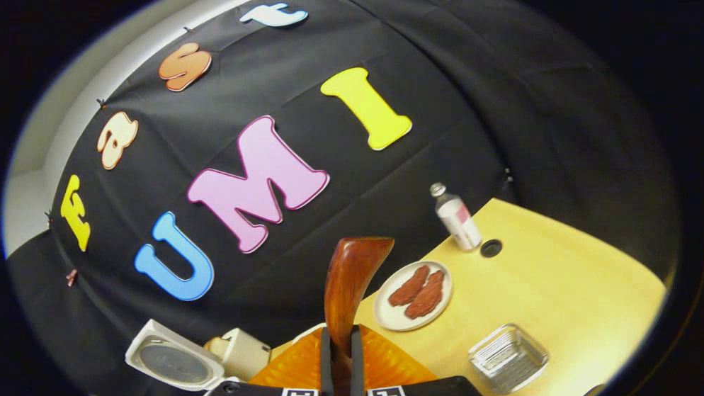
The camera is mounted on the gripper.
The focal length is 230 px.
Operator: how far away is the point at column 444, row 239 from the camera in this shot
(in metres)
Robot: The depth of the point at column 444, row 239 is 0.707 m.
Operator: What is the Euclidean distance between the point at column 326, row 79 and the point at column 279, row 100? (in metres)
Robot: The point at column 326, row 79 and the point at column 279, row 100 sit about 0.160 m from each other.
Operator: Give the depth of the point at column 326, row 79 relative to the camera. (in metres)
Robot: The point at column 326, row 79 has a depth from the camera of 0.607 m.
Operator: Where along the depth axis is the point at column 162, row 266, counting from the camera? (in metres)
Robot: The scene depth at the point at column 162, row 266 is 0.576 m.
Operator: Estimate the real-world distance between the point at column 246, row 294 and the point at column 444, row 239. (in metres)
Robot: Measured point to point, the point at column 246, row 294 and the point at column 444, row 239 are 0.701 m apart.
